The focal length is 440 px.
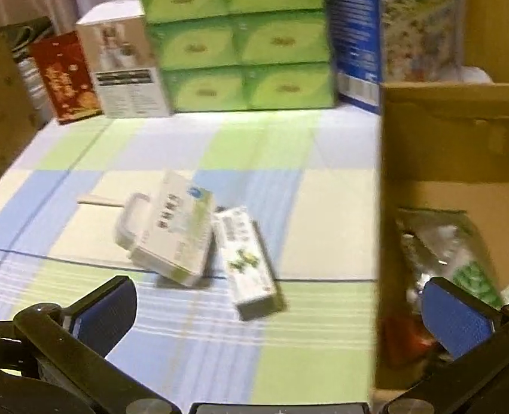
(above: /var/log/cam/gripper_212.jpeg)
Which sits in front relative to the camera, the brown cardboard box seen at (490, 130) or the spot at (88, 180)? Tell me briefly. Going with the brown cardboard box seen at (490, 130).
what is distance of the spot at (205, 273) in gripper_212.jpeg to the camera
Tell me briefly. Depth: 45.9cm.
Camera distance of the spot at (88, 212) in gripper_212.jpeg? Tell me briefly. Around 56.7cm.
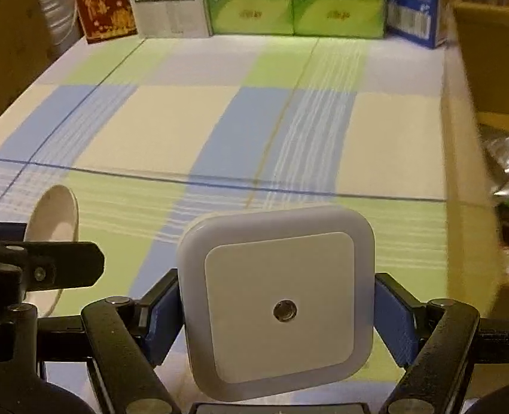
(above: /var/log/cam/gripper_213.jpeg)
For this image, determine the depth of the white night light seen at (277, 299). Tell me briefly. About 12.2cm.
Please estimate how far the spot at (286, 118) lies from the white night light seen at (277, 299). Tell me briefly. Estimated: 38.8cm.
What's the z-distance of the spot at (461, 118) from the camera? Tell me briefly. About 28.8cm from the camera.
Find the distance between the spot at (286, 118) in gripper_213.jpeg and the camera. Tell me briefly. It's about 49.0cm away.
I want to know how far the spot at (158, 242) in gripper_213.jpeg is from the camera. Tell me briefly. The depth is 38.7cm.
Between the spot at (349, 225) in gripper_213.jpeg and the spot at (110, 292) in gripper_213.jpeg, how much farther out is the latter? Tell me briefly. It's 22.9cm deeper.
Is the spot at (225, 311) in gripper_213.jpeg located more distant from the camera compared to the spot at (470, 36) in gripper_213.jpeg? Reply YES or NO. NO
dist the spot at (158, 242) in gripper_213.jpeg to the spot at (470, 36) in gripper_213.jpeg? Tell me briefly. They're about 36.2cm apart.
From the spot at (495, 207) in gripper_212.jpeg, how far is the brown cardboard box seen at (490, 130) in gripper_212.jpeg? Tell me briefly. Just about 8.5cm.
